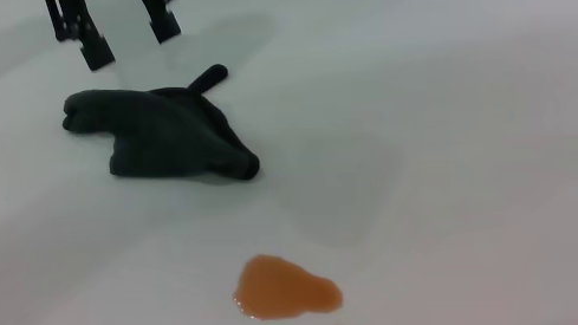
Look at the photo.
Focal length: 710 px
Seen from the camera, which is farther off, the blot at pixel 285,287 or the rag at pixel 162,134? rag
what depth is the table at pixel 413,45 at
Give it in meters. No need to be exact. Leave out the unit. 0.57
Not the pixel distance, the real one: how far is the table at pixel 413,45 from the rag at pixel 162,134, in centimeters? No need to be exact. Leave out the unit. 24
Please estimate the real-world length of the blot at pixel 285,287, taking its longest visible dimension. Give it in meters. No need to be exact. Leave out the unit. 0.05
